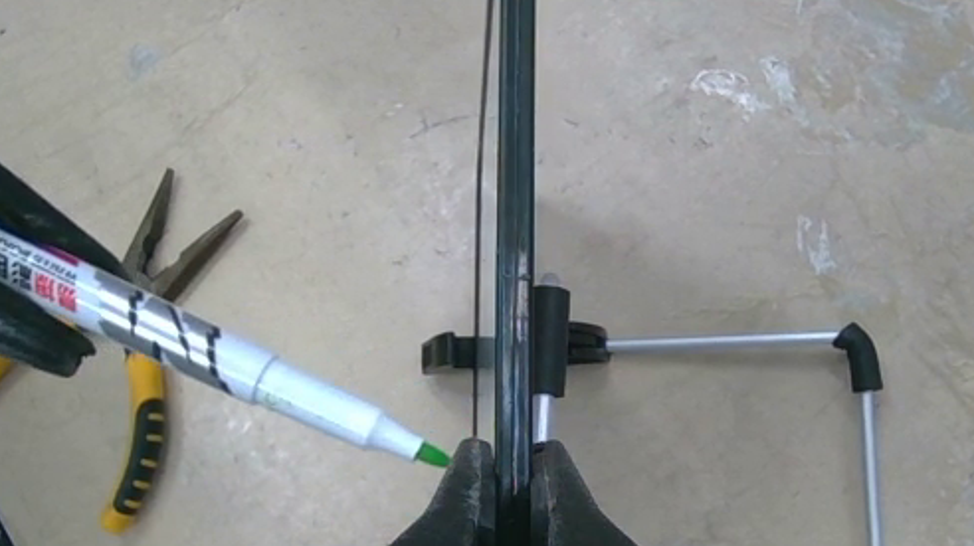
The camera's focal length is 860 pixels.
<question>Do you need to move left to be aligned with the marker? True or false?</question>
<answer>True</answer>
